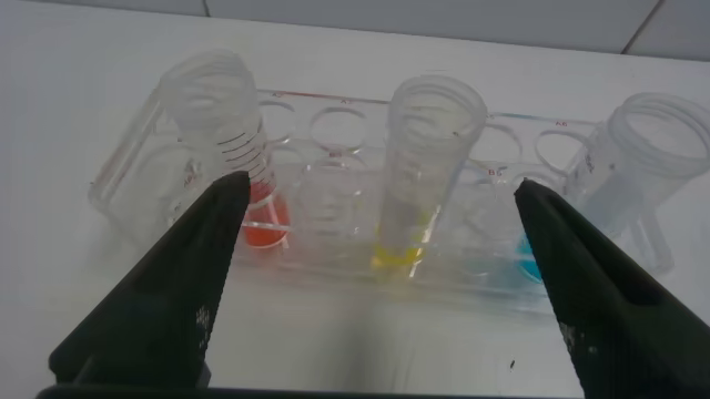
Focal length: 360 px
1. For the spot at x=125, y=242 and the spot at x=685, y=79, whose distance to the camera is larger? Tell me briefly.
The spot at x=685, y=79 is further.
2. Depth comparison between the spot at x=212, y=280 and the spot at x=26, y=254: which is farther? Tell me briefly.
Farther: the spot at x=26, y=254
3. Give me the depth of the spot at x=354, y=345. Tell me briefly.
18.9 centimetres from the camera.
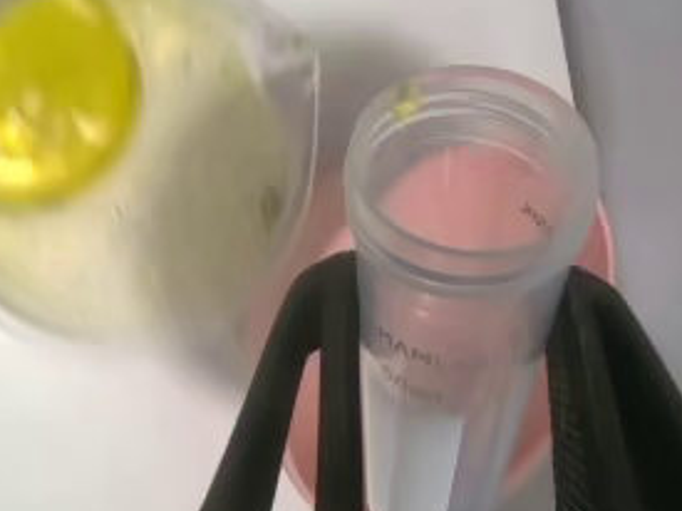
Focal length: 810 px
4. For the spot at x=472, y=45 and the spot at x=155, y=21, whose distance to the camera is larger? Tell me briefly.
The spot at x=472, y=45 is further.
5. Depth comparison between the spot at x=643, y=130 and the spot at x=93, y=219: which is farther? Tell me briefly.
Farther: the spot at x=643, y=130
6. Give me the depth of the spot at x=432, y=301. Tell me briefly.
11.0 centimetres from the camera.
